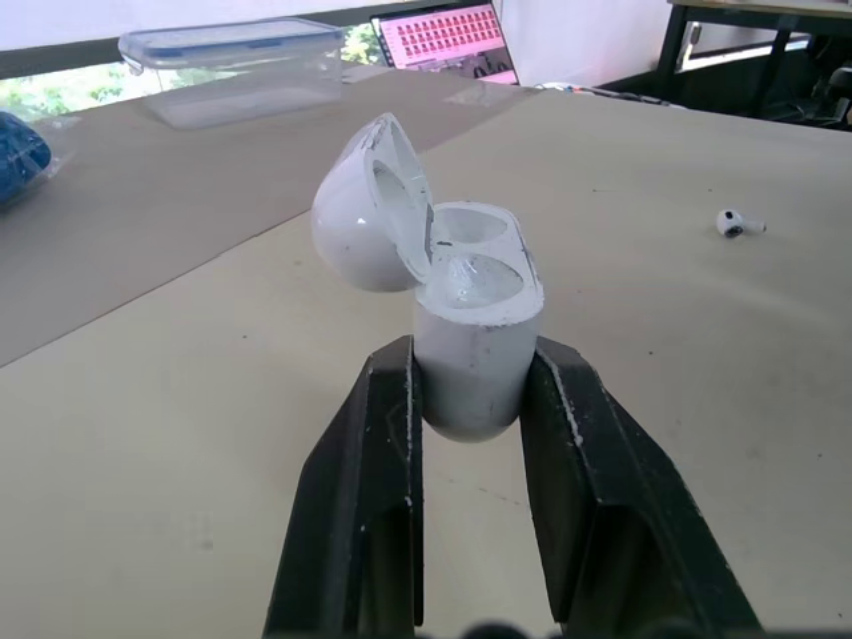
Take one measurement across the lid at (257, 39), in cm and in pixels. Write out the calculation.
Physical size ≈ 20.9 cm
Endpoints: (122, 53), (340, 32)
Size in pixels = √((340 - 122)² + (53 - 32)²) = 219 px
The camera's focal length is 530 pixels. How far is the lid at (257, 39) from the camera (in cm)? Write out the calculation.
Depth = focal length · physical size / size in pixels = 530 · 20.9 / 219 = 50.6 cm
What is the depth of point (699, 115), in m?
0.541
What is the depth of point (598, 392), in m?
0.076
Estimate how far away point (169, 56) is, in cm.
45.7
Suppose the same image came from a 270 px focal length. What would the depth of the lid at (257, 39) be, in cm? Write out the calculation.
Depth = focal length · physical size / size in pixels = 270 · 20.9 / 219 = 25.8 cm
